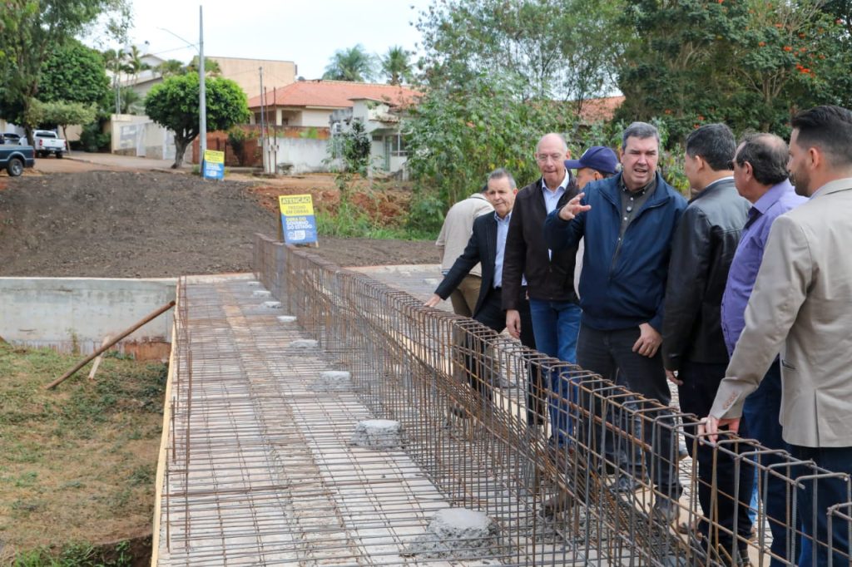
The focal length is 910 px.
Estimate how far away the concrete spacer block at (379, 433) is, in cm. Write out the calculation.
Opposite edges: (350, 438), (401, 438)
Real size ≈ 29.7 cm
Size in pixels = 401 - 350 = 51 px
Depth = focal length * real size / size in pixels = 910 * 29.7 / 51 = 529.9 cm
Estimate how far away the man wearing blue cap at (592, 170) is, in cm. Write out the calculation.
Opposite edges: (575, 176), (615, 153)
Real size ≈ 24.5 cm
Size in pixels = sqrt((615 - 575)^2 + (176 - 153)^2) = 46 px
Depth = focal length * real size / size in pixels = 910 * 24.5 / 46 = 484.7 cm
